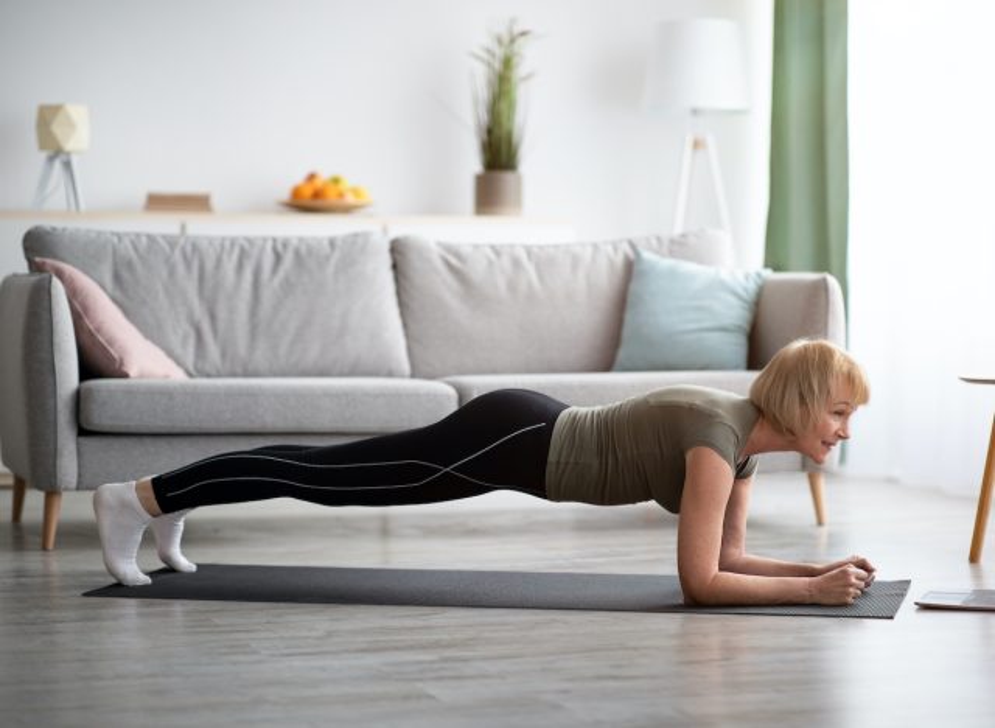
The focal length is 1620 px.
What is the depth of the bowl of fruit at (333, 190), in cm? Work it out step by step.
Edge pixels: (284, 200), (371, 202)
True span ≈ 33.9 cm
Span in the image = √((371 − 284)² + (202 − 200)²) = 87 px
Distance from the camera = focal length × true span / span in the image = 1620 × 33.9 / 87 = 631.2 cm
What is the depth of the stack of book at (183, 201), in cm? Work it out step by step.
Edge pixels: (144, 202), (212, 202)
True span ≈ 25.8 cm
Span in the image = 212 − 144 = 68 px
Distance from the camera = focal length × true span / span in the image = 1620 × 25.8 / 68 = 614.6 cm
